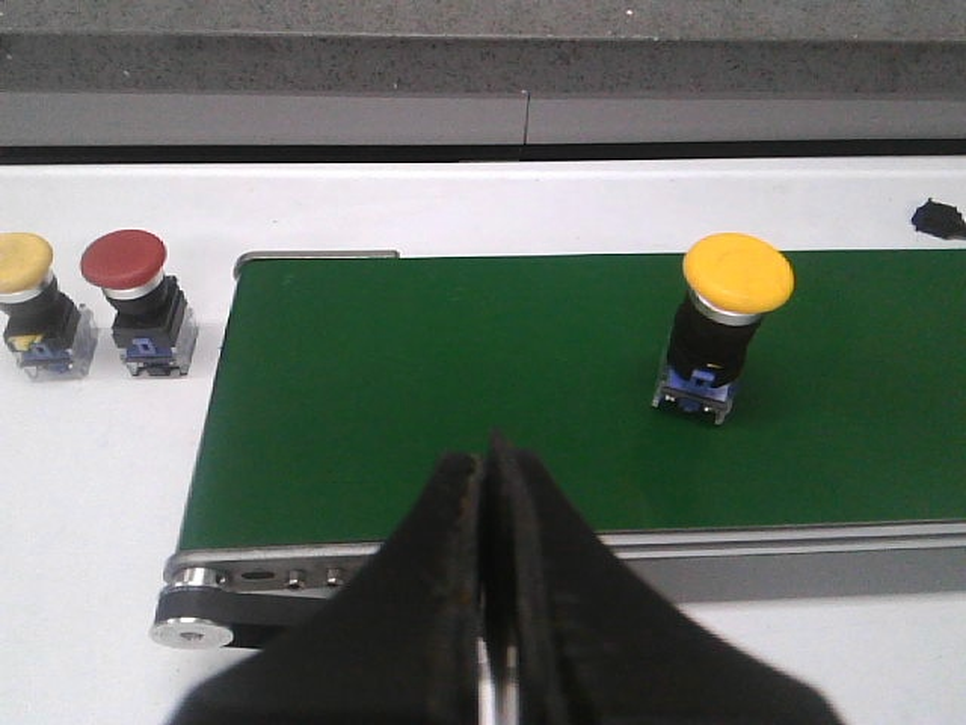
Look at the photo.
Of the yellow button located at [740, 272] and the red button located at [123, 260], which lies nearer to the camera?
the yellow button
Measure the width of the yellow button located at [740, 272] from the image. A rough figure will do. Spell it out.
four centimetres
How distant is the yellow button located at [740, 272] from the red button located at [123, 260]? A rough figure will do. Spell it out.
twenty-seven centimetres
